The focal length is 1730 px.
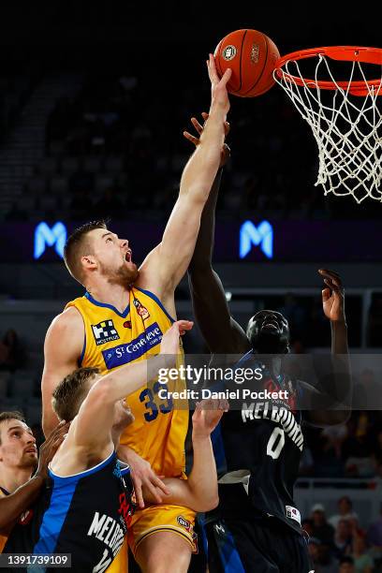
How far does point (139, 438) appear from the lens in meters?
7.41

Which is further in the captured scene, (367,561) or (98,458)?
(367,561)

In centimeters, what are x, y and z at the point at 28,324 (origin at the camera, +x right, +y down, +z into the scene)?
(-206, 48, 2191)

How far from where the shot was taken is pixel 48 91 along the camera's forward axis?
1352 inches

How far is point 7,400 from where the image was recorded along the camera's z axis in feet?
64.3

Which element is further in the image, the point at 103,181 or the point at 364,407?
the point at 103,181

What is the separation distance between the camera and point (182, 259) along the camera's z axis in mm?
7877

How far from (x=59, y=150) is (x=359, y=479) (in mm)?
13601

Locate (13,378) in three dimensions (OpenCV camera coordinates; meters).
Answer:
(-2.13, 1.11, 20.78)

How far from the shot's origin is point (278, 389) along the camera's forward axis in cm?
849

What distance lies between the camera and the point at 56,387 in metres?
7.11

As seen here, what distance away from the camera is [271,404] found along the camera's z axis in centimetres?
832

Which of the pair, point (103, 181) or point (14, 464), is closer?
point (14, 464)

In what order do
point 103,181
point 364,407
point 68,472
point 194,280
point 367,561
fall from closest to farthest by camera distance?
1. point 68,472
2. point 194,280
3. point 367,561
4. point 364,407
5. point 103,181

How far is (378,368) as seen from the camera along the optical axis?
65.9 feet

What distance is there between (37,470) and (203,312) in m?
1.66

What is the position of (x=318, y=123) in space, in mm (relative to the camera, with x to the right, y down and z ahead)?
(699, -893, 9464)

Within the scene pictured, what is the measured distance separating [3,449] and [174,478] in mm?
832

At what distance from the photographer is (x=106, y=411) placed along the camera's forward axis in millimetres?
6312

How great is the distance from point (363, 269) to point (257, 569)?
46.1 feet

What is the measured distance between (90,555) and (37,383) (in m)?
13.9

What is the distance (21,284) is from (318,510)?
7.84 meters

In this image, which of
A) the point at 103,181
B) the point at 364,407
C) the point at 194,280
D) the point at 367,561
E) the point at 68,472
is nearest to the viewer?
the point at 68,472
